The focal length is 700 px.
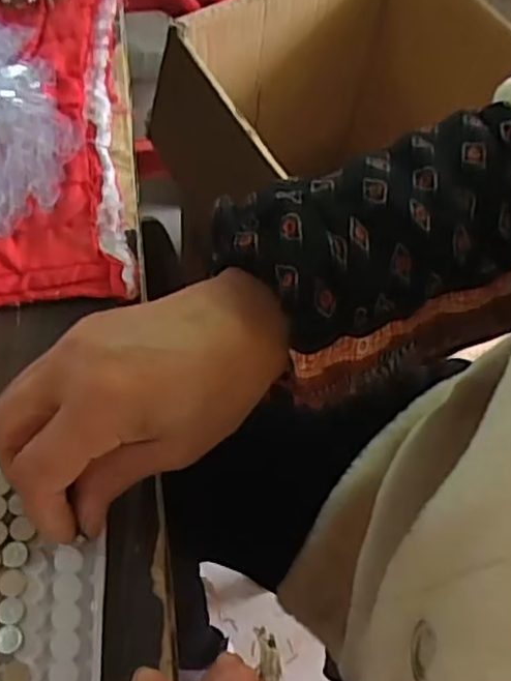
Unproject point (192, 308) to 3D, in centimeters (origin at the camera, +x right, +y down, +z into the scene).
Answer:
(-2.5, -1.2, 28.0)

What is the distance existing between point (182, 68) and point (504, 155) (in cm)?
54.2

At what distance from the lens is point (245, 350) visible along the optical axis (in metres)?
0.272

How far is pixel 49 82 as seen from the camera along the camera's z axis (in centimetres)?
42.7

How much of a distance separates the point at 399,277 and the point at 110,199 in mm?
180

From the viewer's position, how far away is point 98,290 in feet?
1.187

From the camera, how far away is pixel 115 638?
285mm

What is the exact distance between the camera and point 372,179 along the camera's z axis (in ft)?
0.995

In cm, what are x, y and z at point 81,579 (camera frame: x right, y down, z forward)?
(-7.5, 10.2, 28.5)

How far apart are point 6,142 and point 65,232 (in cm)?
6.7

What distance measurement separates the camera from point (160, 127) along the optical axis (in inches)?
33.54

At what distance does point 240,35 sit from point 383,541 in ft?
2.176

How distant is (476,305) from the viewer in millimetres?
321

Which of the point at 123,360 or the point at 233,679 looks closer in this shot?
the point at 233,679

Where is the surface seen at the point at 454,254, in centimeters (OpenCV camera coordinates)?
(8.2, -3.5, 30.5)

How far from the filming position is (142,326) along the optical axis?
0.891ft

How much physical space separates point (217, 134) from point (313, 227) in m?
0.609

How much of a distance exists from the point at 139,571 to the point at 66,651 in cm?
4.6

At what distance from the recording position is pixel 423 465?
384mm
